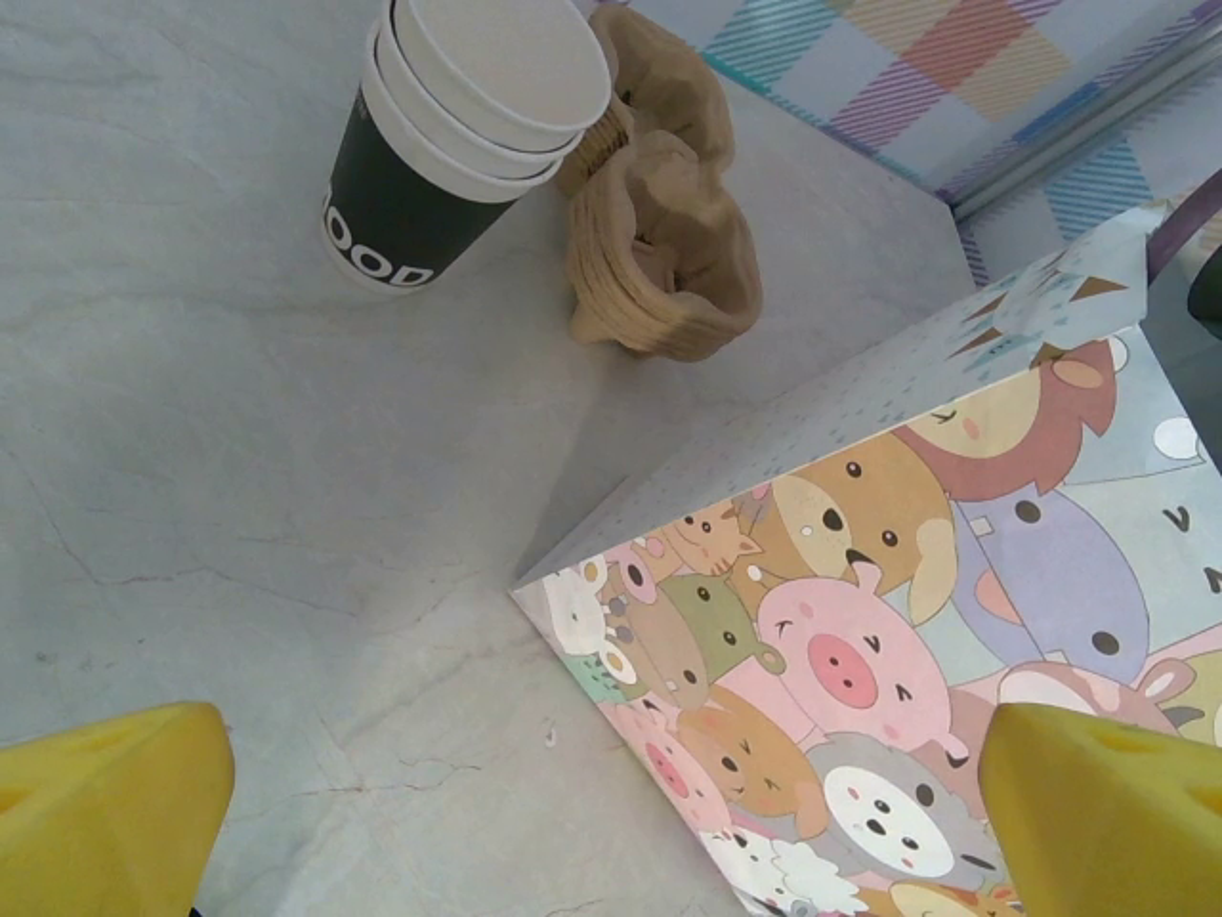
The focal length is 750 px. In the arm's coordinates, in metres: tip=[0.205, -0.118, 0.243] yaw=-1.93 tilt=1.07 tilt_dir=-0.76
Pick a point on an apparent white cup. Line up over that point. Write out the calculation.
Apparent white cup: pixel (516, 67)
Spot straight below the gripper: (220, 816)
Error right in the picture: about 0.019 m
Error up in the picture: about 0.241 m
Picture right, in the arm's axes = (cos(yaw), sin(yaw)) = (cos(-1.93), sin(-1.93)) = (-0.352, -0.936)
Picture up, in the arm's axes = (-sin(yaw), cos(yaw)) = (0.936, -0.352)
Move = error right * picture right + error up * picture up = 0.019 * (-0.352, -0.936) + 0.241 * (0.936, -0.352) = (0.219, -0.103) m
New position = tip + move = (0.205, -0.118) + (0.219, -0.103) = (0.424, -0.221) m
Length of the move = sqrt(0.219^2 + (-0.103)^2) = 0.242 m
Lined up before moving (within 0.02 m)? 0.242 >= 0.02, so no
